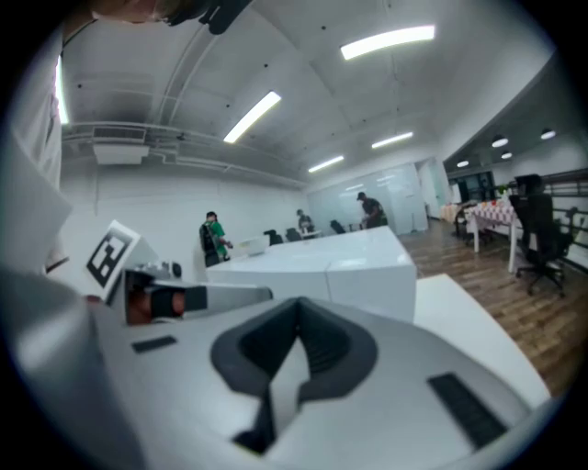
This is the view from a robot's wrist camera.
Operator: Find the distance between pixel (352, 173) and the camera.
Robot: around 15.6 ft
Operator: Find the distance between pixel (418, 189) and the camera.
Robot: around 12.0 ft
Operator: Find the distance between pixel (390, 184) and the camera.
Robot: around 13.6 ft
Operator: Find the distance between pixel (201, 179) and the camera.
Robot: around 9.1 ft
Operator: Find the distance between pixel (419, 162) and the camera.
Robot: around 11.6 ft
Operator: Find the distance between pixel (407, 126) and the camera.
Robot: around 10.1 ft
